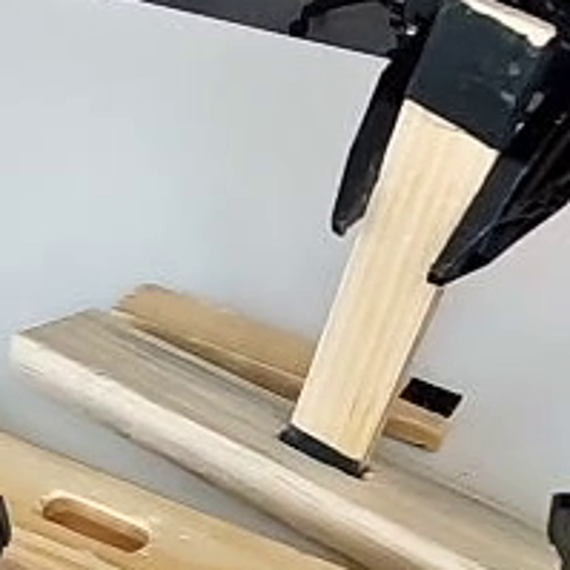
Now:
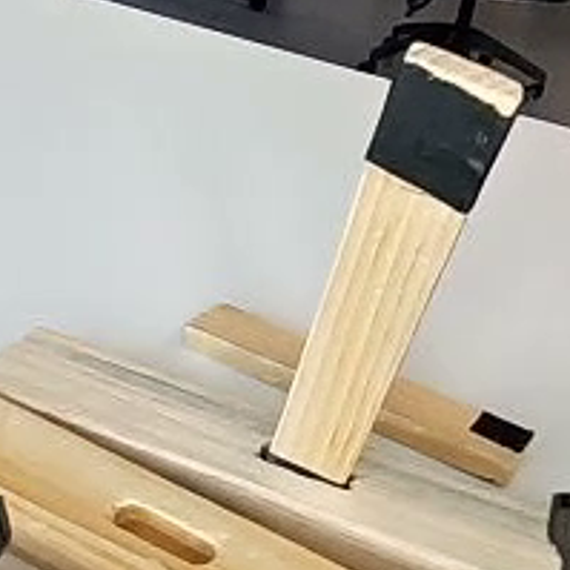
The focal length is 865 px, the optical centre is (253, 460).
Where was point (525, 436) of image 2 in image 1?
[453, 401]
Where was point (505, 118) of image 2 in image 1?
moved
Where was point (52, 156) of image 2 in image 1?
out of view
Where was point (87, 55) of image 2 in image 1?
out of view
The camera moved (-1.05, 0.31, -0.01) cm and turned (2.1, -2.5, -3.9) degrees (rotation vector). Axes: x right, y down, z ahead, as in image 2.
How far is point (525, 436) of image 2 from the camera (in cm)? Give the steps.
Same point in image 1: (453, 401)
Lens distortion: small
Corrected for the turn = (453, 401) rotated by (-2.1, 2.5, 3.9) degrees = (495, 447)
Shift in x = 495 - 525 = -30 px
Pixels from centre = 495 - 253 = 242 px
Depth = (focal length * move right - pixels from centre * move ahead) / shift = (865 * (-1.05) - 242 * (-0.01)) / (-30) = (-908.25 - (-2.42)) / (-30) = -905.83 / (-30) = 30.2 cm
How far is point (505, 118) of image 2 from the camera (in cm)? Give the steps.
Same point in image 1: it moved, so can't triangulate
Depth ~ 19.6 cm
